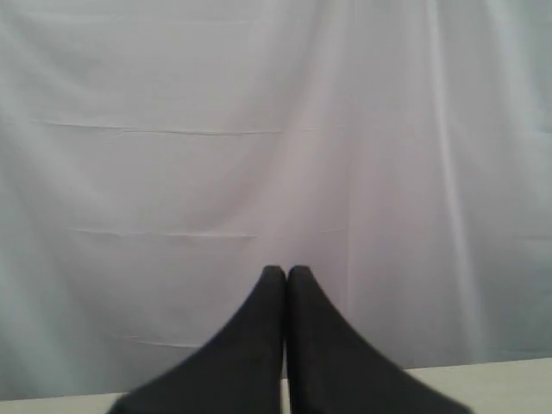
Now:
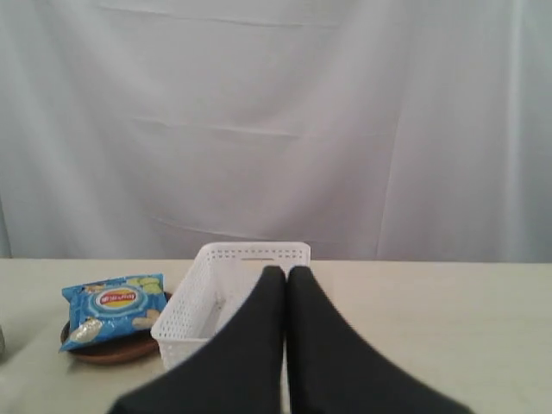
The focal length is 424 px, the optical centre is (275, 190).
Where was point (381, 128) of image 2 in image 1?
[334, 224]
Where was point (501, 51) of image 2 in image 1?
[433, 148]
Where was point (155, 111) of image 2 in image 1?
[107, 224]
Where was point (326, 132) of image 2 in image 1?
[282, 230]
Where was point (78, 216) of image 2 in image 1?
[24, 341]
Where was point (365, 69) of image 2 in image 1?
[312, 170]
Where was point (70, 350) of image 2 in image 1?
out of view
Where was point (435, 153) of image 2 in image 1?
[387, 243]
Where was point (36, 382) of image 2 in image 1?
out of view
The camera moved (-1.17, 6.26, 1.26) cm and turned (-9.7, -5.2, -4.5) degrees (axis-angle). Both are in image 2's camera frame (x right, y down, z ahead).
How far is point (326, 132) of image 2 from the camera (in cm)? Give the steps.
In image 1: (282, 230)
Lens distortion: small
With the camera's turn undone = (282, 230) rotated by (9.7, 5.2, 4.5) degrees = (320, 160)
Disparity in y = 160 - 132 = 28 px
Pixels from centre = 160 - 190 = -30 px
Depth = (focal length · move down - pixels from centre · move ahead) / disparity = (424 · 6.26 - (-30) · 1.26) / 28 = (2654.24 - (-37.8)) / 28 = 2692.04 / 28 = 96.1 cm
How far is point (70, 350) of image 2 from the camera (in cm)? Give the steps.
In image 1: out of view, so can't triangulate
Depth ≈ 49.9 cm
